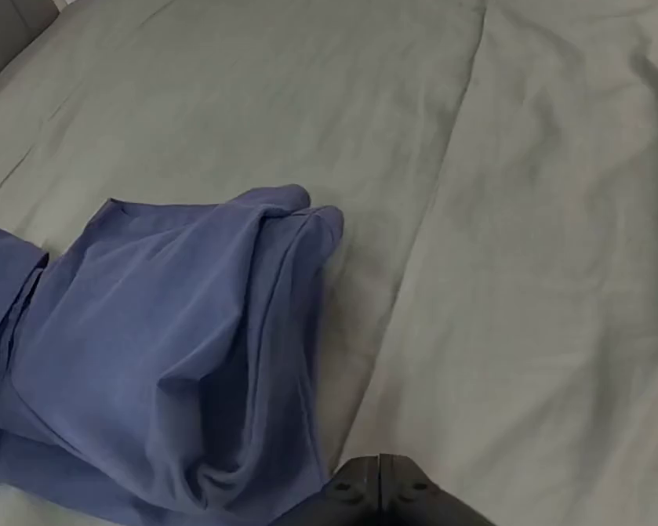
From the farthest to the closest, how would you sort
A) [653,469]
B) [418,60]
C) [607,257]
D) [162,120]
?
[162,120] > [418,60] > [607,257] > [653,469]

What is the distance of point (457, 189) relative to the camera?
23.9 cm

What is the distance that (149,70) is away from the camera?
455 mm

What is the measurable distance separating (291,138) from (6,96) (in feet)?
2.301

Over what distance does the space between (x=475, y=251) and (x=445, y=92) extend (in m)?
0.139

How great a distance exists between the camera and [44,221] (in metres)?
0.343

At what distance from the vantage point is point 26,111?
540 millimetres

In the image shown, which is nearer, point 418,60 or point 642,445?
point 642,445

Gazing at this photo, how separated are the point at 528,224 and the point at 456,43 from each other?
0.646 ft

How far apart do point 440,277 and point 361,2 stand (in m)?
0.348

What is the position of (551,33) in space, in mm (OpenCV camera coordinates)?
(181, -196, 311)

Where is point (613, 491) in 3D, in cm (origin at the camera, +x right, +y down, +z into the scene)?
(10.9, 8.9, 13.3)

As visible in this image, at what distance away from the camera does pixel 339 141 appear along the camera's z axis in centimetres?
28.8

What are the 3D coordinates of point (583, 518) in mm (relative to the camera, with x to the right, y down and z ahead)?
(95, 98, 132)

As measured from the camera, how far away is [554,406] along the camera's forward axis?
0.527 feet

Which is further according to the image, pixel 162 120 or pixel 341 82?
pixel 162 120

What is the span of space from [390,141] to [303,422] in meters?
0.179

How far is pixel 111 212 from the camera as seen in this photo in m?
0.295

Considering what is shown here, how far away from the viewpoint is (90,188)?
1.136ft

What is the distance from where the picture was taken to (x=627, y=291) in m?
0.177

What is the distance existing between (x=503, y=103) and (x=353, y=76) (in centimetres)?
12.1

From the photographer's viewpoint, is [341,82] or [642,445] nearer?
[642,445]

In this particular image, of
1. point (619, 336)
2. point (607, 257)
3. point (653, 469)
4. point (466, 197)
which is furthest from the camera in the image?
point (466, 197)
